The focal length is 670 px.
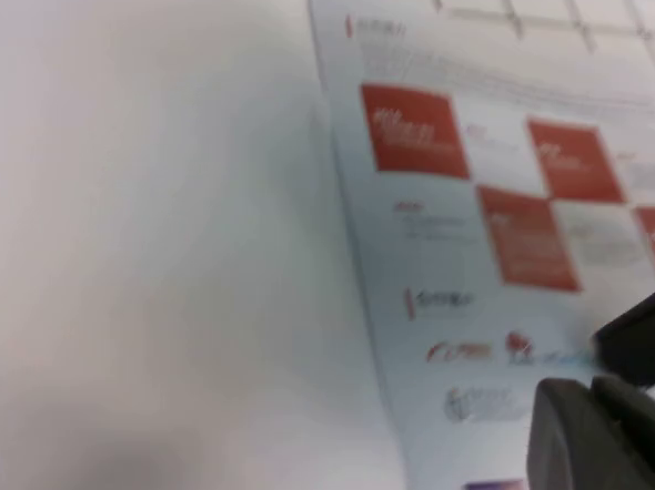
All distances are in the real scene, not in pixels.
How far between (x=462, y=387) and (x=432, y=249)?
0.210 feet

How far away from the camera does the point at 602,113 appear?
1.353 ft

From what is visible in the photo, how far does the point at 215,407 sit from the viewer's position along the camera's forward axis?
0.233 metres

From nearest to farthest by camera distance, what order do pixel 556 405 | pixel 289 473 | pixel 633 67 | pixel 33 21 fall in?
1. pixel 556 405
2. pixel 289 473
3. pixel 33 21
4. pixel 633 67

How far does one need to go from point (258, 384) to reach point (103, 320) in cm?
6.1

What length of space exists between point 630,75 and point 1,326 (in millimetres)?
405

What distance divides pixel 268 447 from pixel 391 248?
0.105m

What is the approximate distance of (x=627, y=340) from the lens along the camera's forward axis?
274 mm

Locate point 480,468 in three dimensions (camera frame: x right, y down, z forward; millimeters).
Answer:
(56, 83, 247)

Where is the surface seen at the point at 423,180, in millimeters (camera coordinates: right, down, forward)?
(46, -31, 323)

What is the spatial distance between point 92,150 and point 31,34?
0.073 metres

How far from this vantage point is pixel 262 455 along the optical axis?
226 mm

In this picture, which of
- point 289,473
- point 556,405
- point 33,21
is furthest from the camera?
point 33,21

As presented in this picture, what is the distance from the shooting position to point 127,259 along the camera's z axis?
0.853ft

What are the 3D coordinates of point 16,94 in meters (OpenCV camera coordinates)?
(-0.132, -0.064, 0.288)

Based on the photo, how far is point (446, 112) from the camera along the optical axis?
14.23 inches

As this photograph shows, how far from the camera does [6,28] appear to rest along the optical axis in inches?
12.07

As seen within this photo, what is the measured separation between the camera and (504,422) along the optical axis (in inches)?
10.26

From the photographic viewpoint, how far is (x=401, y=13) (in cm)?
40.6

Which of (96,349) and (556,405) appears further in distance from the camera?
(96,349)

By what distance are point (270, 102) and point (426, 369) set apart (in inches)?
5.68

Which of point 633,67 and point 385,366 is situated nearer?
point 385,366

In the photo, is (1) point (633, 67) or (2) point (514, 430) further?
(1) point (633, 67)
